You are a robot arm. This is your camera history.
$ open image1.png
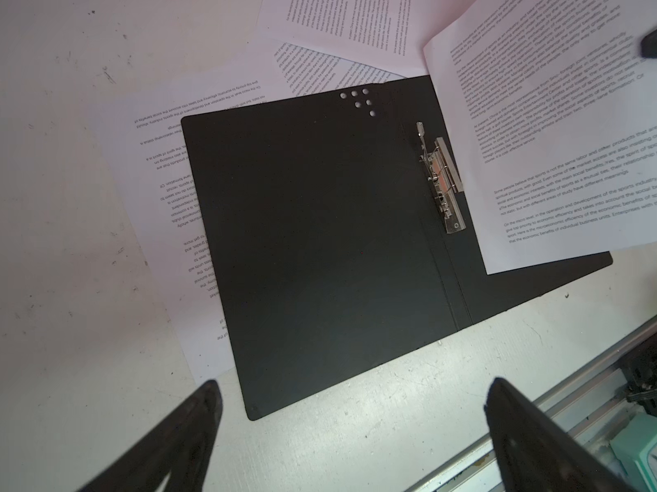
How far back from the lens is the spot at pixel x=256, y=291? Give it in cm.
That's 29.3 centimeters.
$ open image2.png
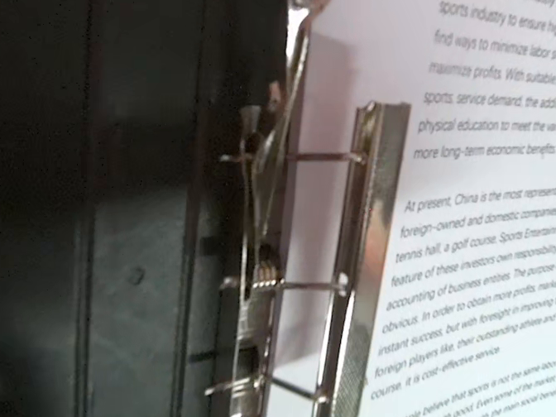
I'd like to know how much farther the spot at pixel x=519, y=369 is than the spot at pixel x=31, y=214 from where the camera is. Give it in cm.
8.7 centimeters.
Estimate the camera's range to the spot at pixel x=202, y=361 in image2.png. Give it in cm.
Its depth is about 12.9 centimeters.
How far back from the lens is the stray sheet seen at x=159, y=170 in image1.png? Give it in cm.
Roughly 30.8 centimeters.
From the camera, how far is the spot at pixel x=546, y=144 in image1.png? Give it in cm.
27.4 centimeters, roughly.
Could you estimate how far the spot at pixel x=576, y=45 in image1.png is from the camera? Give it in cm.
The spot at pixel x=576, y=45 in image1.png sits about 24.6 centimeters away.
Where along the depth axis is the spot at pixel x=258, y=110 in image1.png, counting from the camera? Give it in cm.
I'd say 33.3 centimeters.
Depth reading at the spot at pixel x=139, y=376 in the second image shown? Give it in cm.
Somewhere near 12.3 centimeters.
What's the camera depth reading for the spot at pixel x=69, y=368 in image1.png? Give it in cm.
The spot at pixel x=69, y=368 in image1.png sits about 26.6 centimeters away.
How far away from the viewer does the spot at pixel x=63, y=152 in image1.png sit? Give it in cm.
Depth: 30.2 centimeters.
